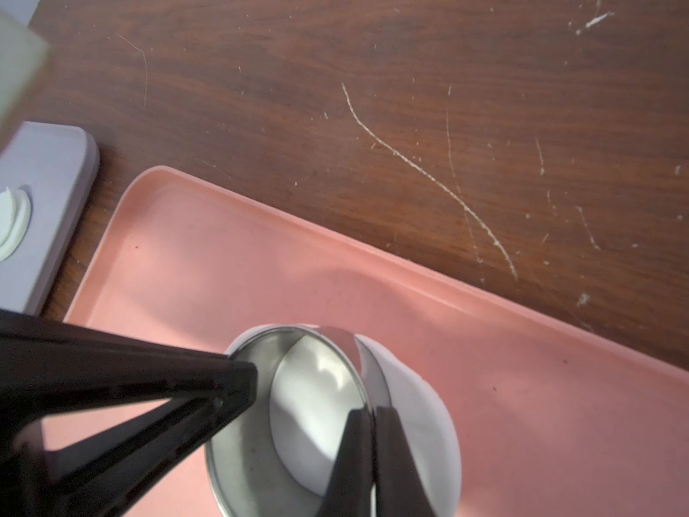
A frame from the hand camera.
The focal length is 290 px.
Prompt: Please give distance of the lilac tray near x=53, y=170 from the surface at x=116, y=235. Give it in millimeters. Just the number.
Response: 106

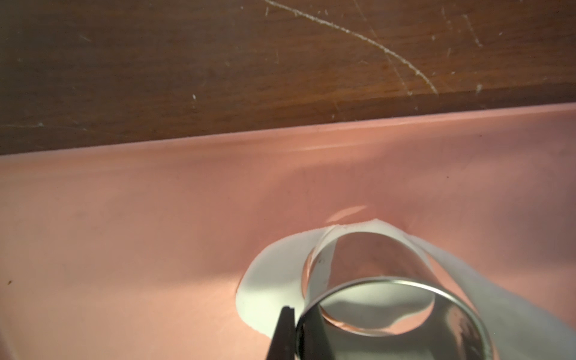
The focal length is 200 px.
Prompt: Please give distance of the dough sheet near x=274, y=280 from the surface at x=124, y=120. Give it in millimeters. Just the number.
Response: 108

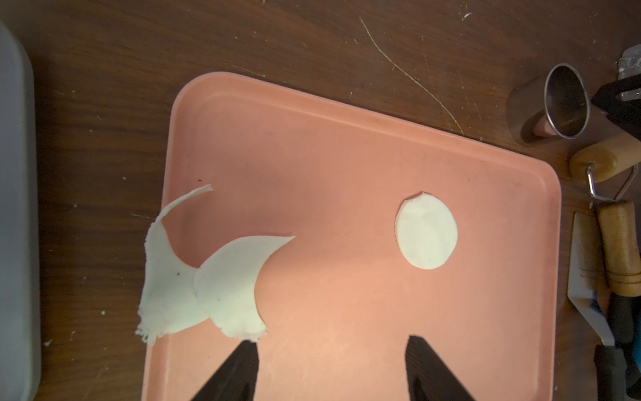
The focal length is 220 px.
Prompt: Please give distance of the pink tray near x=347, y=146 from the dumpling wrapper near x=427, y=233. Give it in millimeters. Just the number.
Response: 108

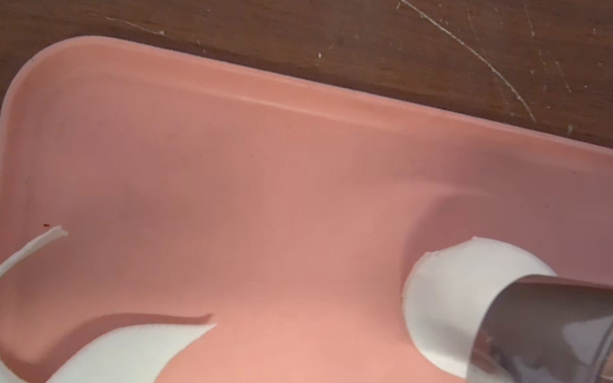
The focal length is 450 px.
Prompt: Please give distance of the surface at x=320, y=189 from the dumpling wrappers near x=456, y=302. Give it in millimeters. Just the number.
Response: 73

